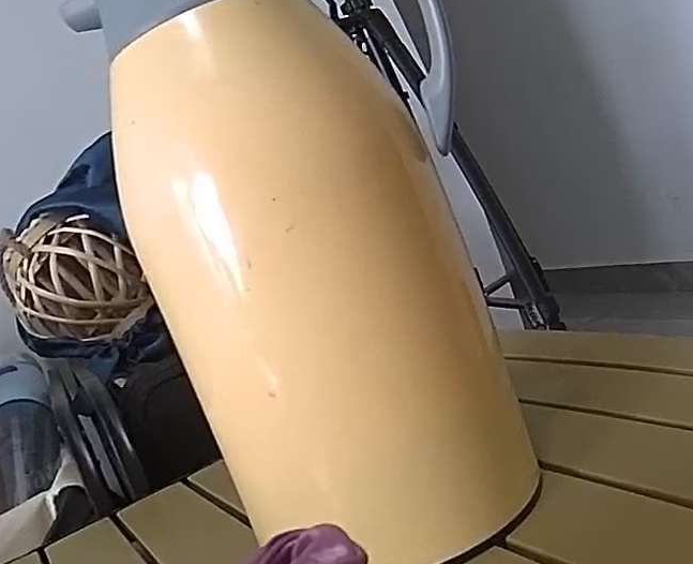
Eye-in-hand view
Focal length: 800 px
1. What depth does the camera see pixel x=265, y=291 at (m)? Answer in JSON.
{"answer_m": 0.311}
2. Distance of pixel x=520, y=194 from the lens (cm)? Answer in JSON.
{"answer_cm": 284.6}
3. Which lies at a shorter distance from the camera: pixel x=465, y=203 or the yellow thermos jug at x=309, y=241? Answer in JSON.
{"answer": "yellow thermos jug at x=309, y=241"}
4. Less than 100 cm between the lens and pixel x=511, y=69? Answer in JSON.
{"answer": false}
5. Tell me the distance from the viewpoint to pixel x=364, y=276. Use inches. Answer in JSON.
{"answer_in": 12.3}
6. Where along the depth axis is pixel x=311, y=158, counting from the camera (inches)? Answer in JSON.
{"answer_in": 12.1}
